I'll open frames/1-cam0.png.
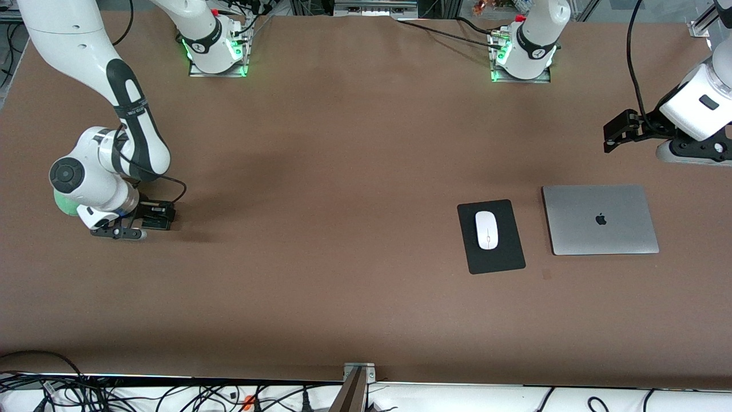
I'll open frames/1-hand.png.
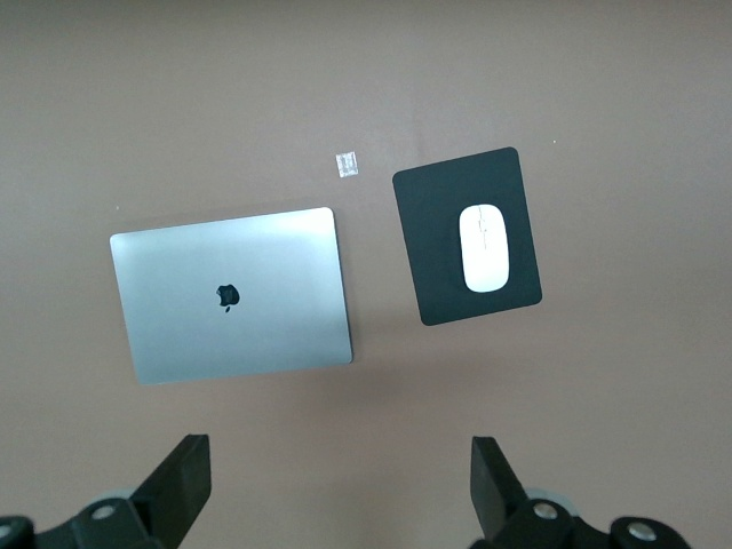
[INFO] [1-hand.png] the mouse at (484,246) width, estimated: 5.9 centimeters
